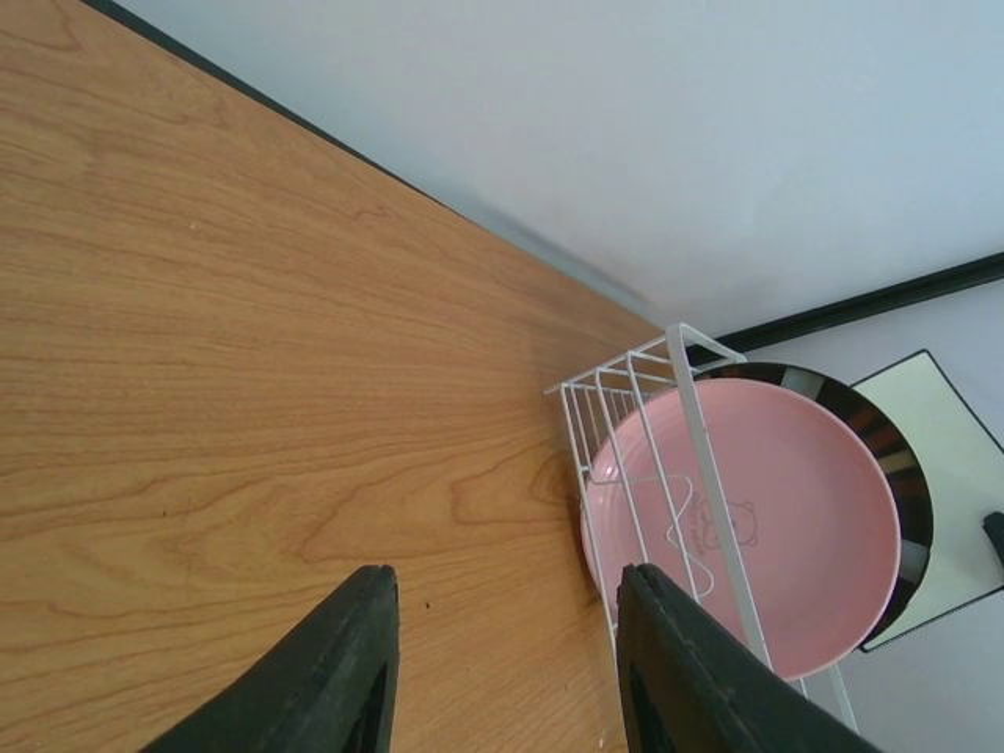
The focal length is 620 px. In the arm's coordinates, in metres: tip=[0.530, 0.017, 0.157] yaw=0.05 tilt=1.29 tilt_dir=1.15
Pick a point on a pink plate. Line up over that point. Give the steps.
Pink plate: at (807, 490)
Spot straight below the gripper: (52, 678)
Error right in the picture ≈ 0.346 m
Error up in the picture ≈ 0.144 m
Picture right, in the arm's axes = (cos(yaw), sin(yaw)) = (cos(0.05), sin(0.05)) = (0.999, 0.050)
Picture up, in the arm's axes = (-sin(yaw), cos(yaw)) = (-0.050, 0.999)
Move = error right * picture right + error up * picture up = 0.346 * (0.999, 0.050) + 0.144 * (-0.050, 0.999) = (0.338, 0.161) m
Goal = tip + move = (0.530, 0.017) + (0.338, 0.161) = (0.868, 0.178) m
Distance to move = sqrt(0.338^2 + 0.161^2) = 0.374 m
Lined up before the move (within 0.02 m)? 0.374 >= 0.02, so no
